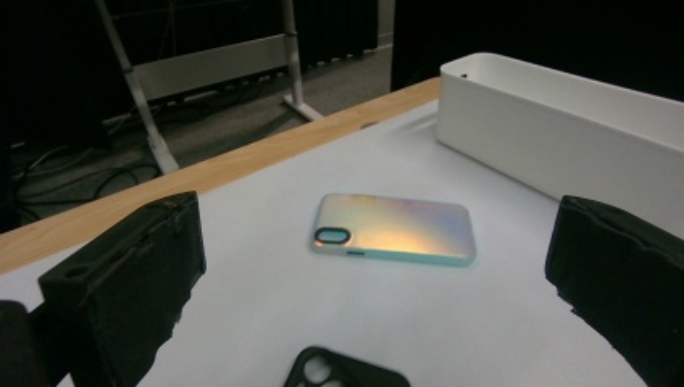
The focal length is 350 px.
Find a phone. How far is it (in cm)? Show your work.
Location: (397, 229)
Edge pixels: (317, 221), (473, 236)
Size in pixels = √((473 − 317)² + (236 − 221)²) = 157 px
True size ≈ 14.3 cm
Distance = focal length × true size / size in pixels = 350 × 14.3 / 157 = 31.9 cm
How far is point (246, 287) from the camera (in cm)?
28.7
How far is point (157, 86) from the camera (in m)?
1.52
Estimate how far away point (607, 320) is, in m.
0.07
